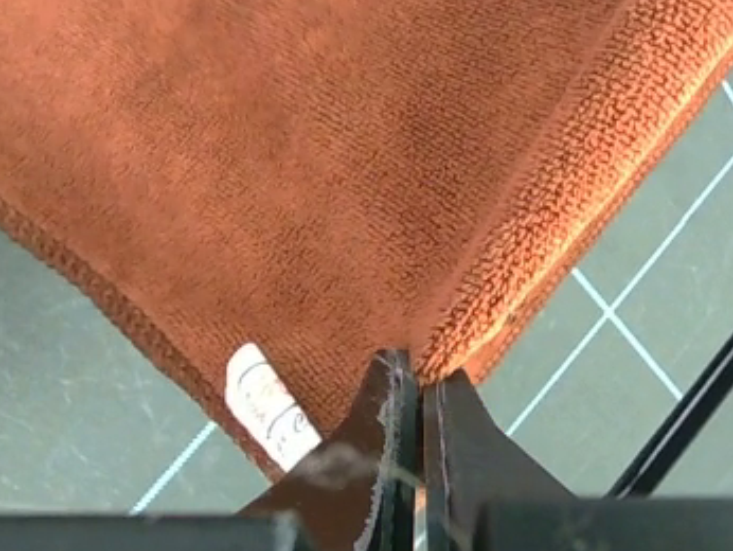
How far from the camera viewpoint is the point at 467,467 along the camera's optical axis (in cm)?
8.9

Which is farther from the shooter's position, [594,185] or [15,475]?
[15,475]

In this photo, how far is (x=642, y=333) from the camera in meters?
0.372

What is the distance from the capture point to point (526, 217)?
140 mm

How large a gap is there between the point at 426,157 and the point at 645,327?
23.8cm

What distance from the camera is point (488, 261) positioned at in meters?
0.139

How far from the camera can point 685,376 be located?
15.35 inches

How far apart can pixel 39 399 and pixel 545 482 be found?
0.227 metres

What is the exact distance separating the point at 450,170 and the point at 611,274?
212 mm

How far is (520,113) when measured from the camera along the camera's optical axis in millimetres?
161

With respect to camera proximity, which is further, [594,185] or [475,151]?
[475,151]

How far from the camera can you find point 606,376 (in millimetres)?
370

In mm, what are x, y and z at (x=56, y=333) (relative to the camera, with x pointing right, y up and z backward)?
(-98, -18, -273)

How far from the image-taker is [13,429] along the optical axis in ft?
0.901

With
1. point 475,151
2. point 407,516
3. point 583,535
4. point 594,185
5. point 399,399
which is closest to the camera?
point 583,535

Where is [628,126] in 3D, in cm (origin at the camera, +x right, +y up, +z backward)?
(4.5, 2.6, -14.0)
